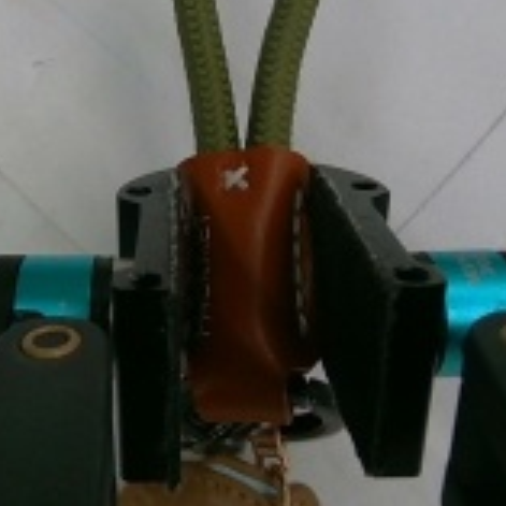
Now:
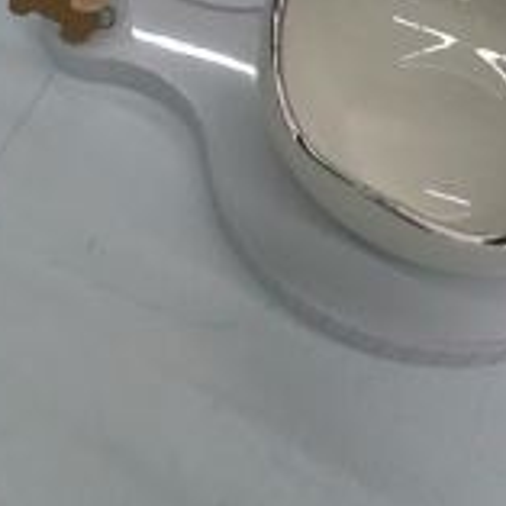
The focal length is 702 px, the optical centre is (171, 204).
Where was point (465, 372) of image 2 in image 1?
out of view
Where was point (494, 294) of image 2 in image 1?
out of view
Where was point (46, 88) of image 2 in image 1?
out of view
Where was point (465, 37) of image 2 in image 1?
out of view
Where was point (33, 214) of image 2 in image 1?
out of view
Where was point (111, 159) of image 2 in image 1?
out of view
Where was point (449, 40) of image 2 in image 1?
out of view
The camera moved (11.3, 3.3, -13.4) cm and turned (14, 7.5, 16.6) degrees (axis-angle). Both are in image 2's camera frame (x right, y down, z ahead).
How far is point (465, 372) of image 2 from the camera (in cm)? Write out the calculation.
In image 1: out of view, so can't triangulate
Depth by eye ~ 23.8 cm
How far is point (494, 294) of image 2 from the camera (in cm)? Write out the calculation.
In image 1: out of view, so can't triangulate
Depth by eye ~ 23.7 cm
